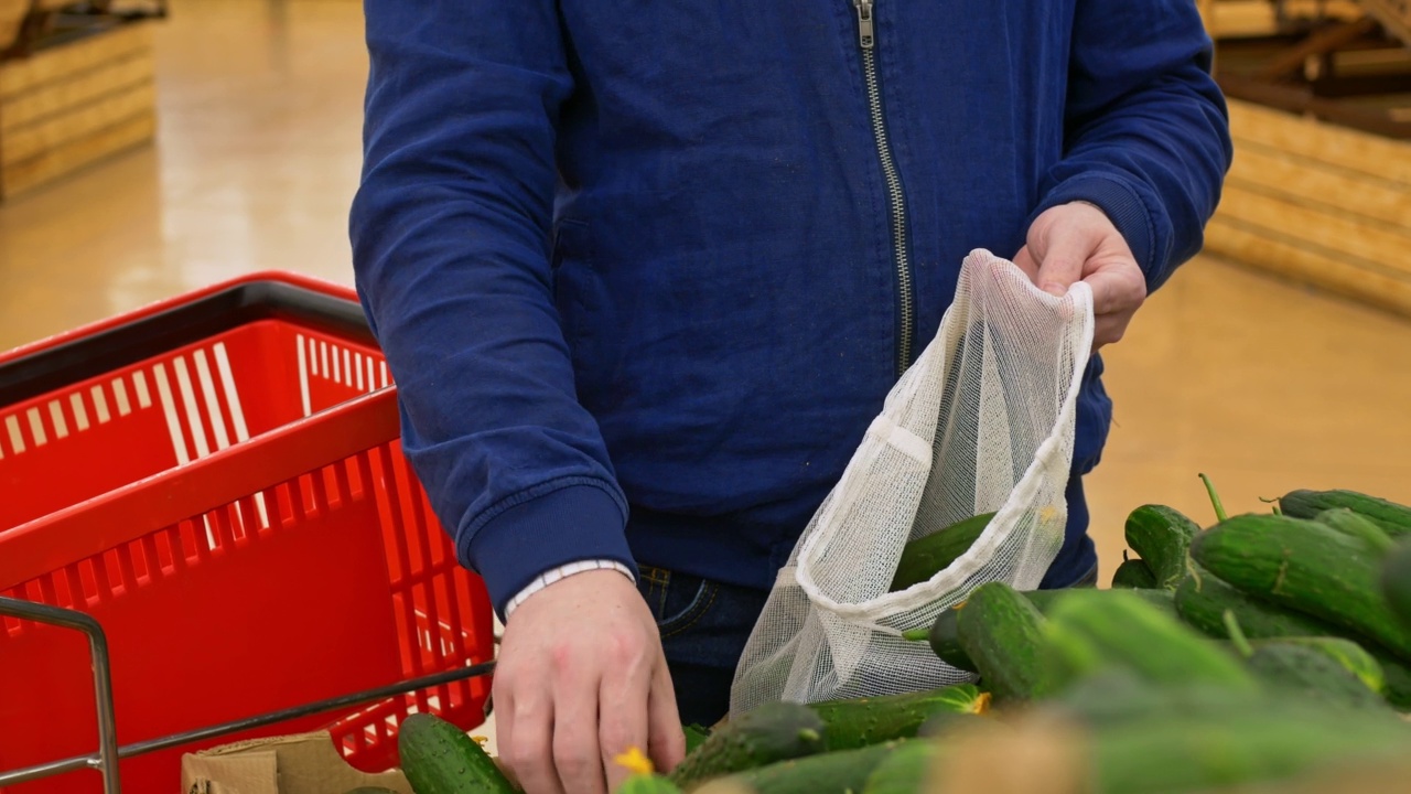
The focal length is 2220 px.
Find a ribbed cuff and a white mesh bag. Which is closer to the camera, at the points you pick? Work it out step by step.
Ribbed cuff: at (548, 538), depth: about 119.9 cm
White mesh bag: at (930, 487), depth: about 140.2 cm
Compare the depths: 119.9 < 140.2
Closer: ribbed cuff
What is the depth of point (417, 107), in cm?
131.3
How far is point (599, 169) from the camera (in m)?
1.400
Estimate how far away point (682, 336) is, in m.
1.384
